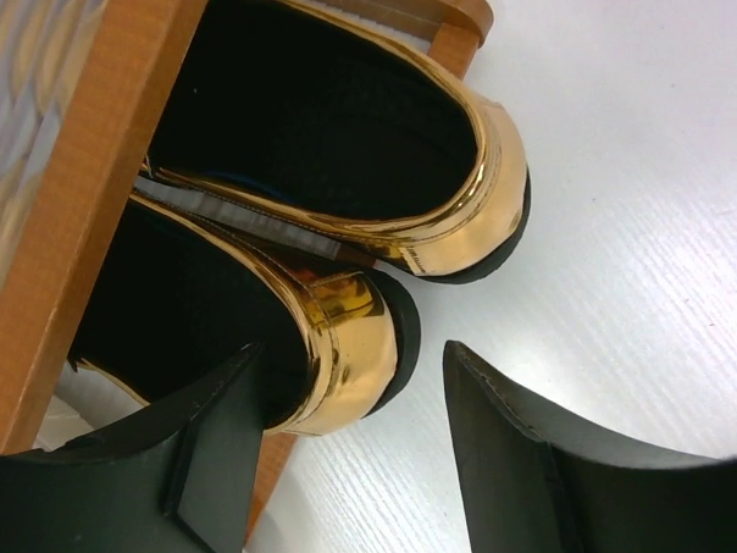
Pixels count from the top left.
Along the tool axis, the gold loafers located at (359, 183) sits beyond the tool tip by 0.082m.
